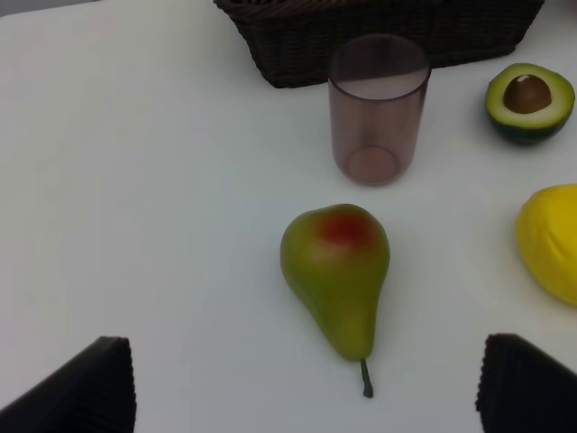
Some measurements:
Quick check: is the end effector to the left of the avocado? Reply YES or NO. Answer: YES.
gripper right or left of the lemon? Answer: Left.
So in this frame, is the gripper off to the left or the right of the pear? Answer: Left.
